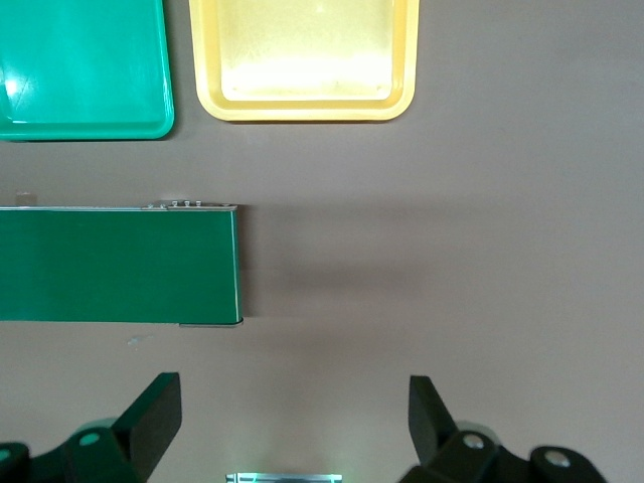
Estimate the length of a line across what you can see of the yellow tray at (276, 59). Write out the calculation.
True size ≈ 26.4 cm
Edges: (195, 60), (415, 60)
Size in pixels = 415 - 195 = 220 px
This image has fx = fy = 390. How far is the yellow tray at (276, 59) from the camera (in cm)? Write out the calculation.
Distance = focal length · true size / size in pixels = 390 · 26.4 / 220 = 46.8 cm
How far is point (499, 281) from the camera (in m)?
0.561
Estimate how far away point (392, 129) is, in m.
0.507
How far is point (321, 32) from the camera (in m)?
0.477
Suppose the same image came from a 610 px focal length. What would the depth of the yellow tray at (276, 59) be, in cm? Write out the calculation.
Distance = focal length · true size / size in pixels = 610 · 26.4 / 220 = 73.2 cm
